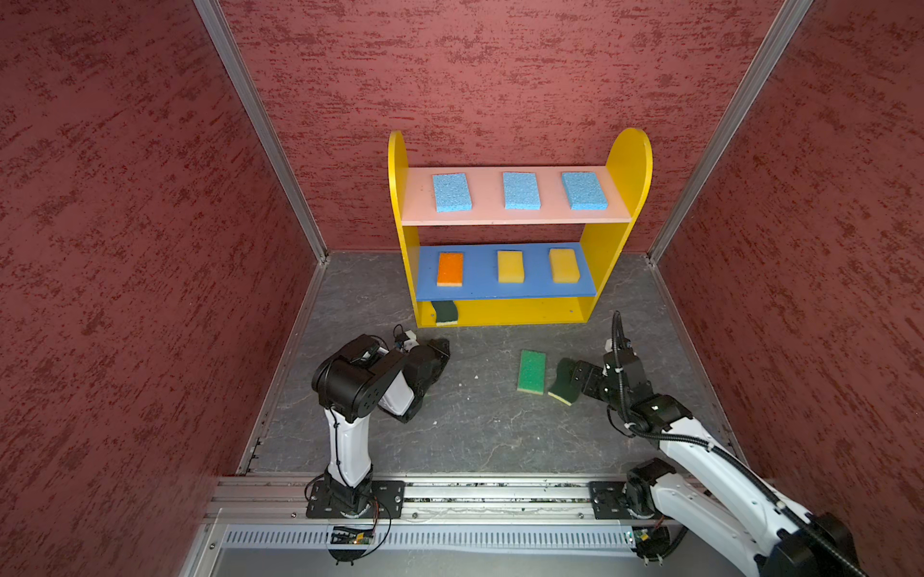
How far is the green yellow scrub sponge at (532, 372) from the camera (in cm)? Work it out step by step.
Edge pixels: (530, 392), (534, 351)
True size ≈ 11.6 cm
Apparent size = sqrt((534 - 530)^2 + (392 - 351)^2) = 41 px
Focal length ≈ 350 px
Distance from the camera = focal length * true size / apparent size = 350 * 11.6 / 41 = 99.0 cm
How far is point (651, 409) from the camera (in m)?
0.60
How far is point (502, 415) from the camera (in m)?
0.88
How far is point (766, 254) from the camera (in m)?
0.80
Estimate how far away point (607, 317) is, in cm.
106.9
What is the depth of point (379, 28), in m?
0.74
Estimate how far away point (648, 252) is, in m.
1.27
